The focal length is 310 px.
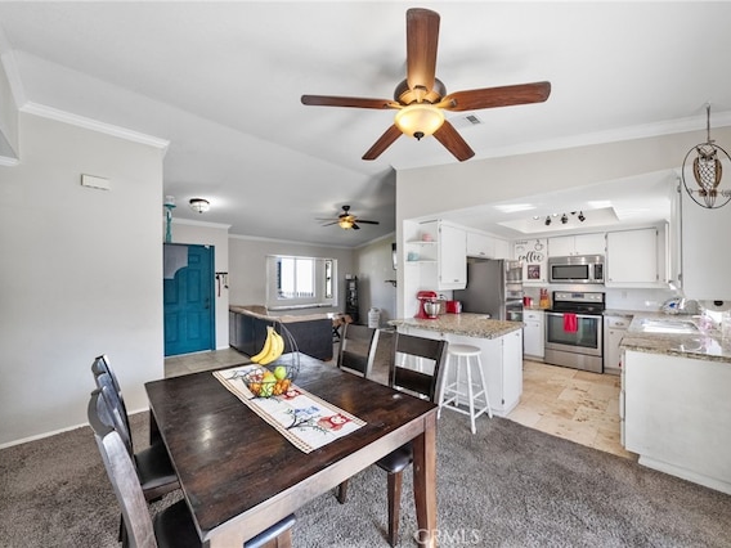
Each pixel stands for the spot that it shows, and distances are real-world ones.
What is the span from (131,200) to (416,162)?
2.93 m

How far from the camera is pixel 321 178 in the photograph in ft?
14.6

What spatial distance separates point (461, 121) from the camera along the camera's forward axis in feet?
8.27

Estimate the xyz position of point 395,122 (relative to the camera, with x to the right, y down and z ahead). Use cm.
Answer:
(19, -90, 184)

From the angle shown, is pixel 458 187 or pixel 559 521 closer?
pixel 559 521

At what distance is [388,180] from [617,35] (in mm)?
3217

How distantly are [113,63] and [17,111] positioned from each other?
3.98 ft

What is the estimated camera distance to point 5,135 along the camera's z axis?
7.37ft

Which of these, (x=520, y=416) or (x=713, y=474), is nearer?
(x=713, y=474)

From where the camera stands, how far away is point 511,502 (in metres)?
1.80

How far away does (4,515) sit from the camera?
6.13 feet

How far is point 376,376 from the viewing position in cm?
428

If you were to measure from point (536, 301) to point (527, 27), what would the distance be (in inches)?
180

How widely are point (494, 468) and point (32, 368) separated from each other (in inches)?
146

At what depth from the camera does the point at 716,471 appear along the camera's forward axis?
1855 mm

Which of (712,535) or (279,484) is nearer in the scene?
(279,484)

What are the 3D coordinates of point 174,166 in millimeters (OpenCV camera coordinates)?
(-2285, -1297, 3891)

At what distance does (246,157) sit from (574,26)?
3310 mm

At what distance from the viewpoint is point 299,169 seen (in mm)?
4134

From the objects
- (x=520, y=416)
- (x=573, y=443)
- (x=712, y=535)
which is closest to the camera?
(x=712, y=535)

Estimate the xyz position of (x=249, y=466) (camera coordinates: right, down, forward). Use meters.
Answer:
(-0.38, 0.64, 1.06)

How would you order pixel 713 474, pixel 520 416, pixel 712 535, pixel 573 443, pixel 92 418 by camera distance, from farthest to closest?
pixel 520 416 > pixel 573 443 > pixel 713 474 > pixel 712 535 > pixel 92 418

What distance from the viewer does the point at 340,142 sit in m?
3.16
